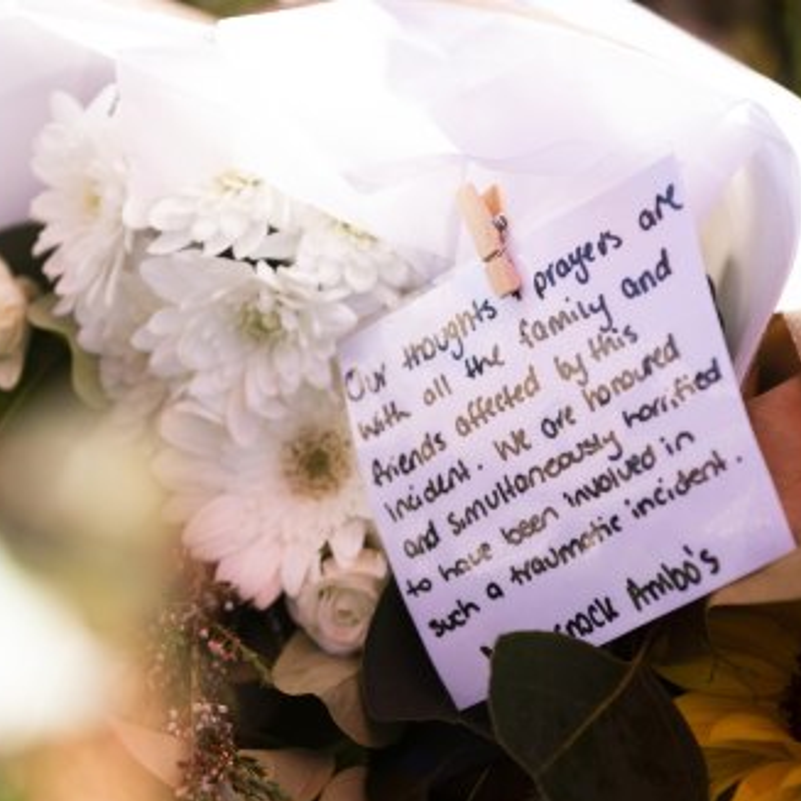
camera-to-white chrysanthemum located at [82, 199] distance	0.58 m
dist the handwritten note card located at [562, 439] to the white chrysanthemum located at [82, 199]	0.13 m
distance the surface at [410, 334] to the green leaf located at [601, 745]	0.11 m
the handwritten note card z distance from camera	0.54 m
